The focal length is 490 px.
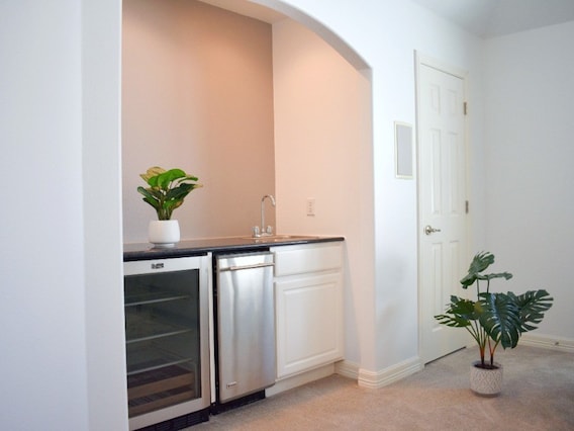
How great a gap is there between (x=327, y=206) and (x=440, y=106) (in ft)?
4.06

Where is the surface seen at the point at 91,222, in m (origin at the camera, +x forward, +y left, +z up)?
(1.80, 0.72, -0.02)

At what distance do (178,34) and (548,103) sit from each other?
9.67 ft

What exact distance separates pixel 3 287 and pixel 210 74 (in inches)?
90.6

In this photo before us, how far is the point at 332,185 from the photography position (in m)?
3.40

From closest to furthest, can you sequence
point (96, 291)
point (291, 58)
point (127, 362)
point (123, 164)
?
1. point (96, 291)
2. point (127, 362)
3. point (123, 164)
4. point (291, 58)

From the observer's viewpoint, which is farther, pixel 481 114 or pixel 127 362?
pixel 481 114

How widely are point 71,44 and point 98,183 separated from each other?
50cm

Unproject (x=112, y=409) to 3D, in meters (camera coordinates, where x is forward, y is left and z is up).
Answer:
(1.85, 0.66, -0.73)

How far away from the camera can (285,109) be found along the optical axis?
375 centimetres

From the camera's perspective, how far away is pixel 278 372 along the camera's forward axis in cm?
293

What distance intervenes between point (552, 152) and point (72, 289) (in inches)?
147

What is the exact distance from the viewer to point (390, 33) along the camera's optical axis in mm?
3303

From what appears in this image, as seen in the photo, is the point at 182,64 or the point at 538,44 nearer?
the point at 182,64

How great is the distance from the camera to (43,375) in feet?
5.41

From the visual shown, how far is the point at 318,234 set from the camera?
3500mm

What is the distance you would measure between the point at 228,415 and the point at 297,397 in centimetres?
47

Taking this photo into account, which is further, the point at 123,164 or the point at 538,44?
the point at 538,44

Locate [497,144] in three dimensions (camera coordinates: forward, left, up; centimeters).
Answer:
(425, -183, 62)

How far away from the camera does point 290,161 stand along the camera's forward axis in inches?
146

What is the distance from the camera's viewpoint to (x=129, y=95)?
304 cm

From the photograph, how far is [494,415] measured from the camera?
2.65m

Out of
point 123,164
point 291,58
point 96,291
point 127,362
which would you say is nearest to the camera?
point 96,291
